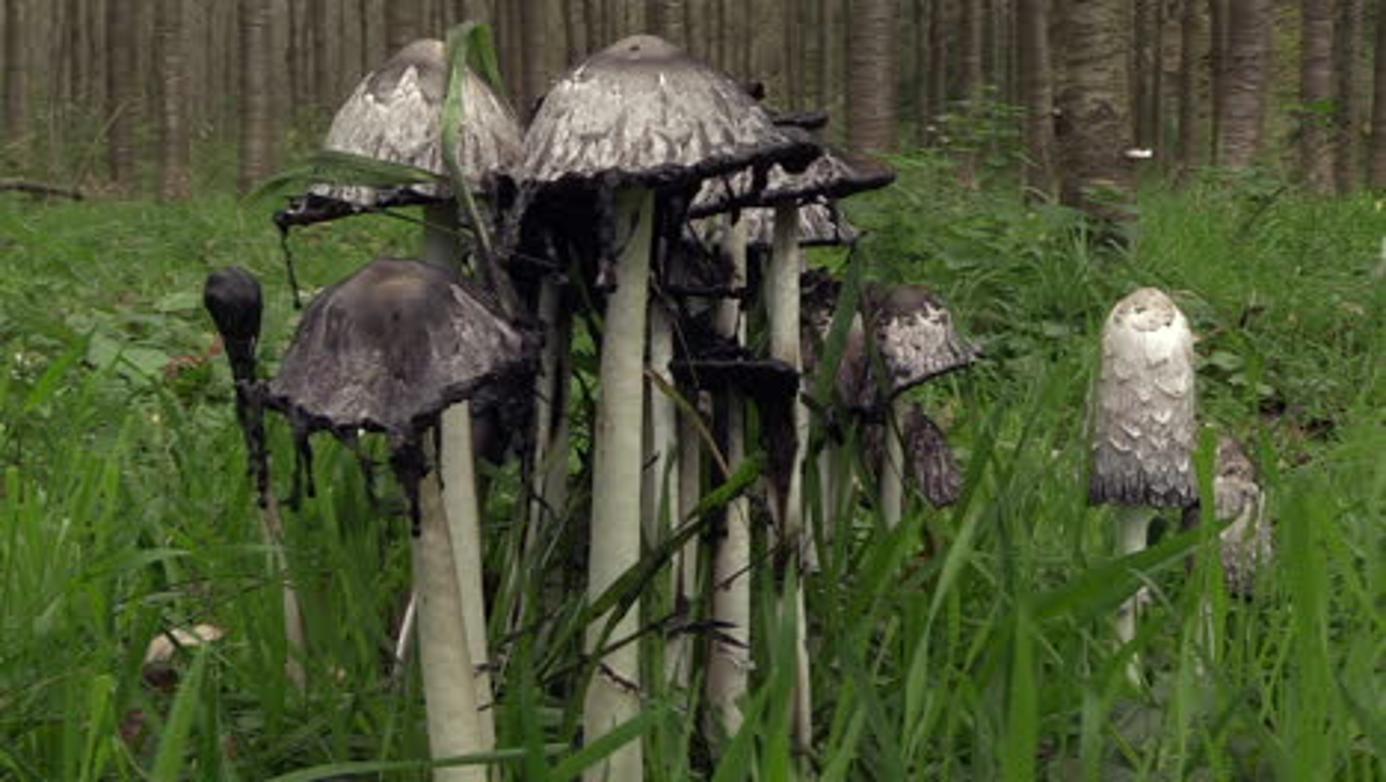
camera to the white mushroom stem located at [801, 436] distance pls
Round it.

73 centimeters

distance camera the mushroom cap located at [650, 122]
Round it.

59 centimeters

